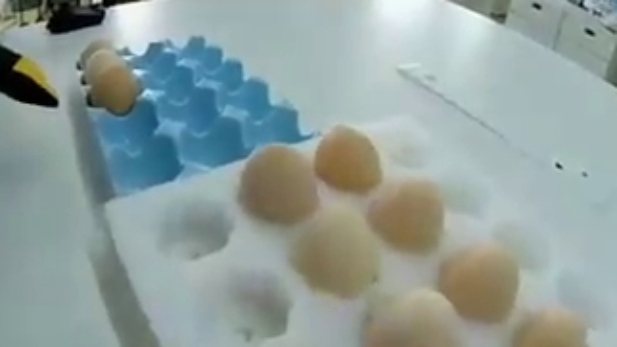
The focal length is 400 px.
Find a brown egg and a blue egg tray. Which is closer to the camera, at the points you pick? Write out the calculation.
Brown egg: at (278, 190), depth ≈ 20.2 cm
Blue egg tray: at (202, 114), depth ≈ 29.4 cm
Comparison: 20.2 < 29.4
Answer: brown egg
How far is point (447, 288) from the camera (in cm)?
17.6
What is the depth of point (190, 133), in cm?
26.6
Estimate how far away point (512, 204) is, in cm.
24.2
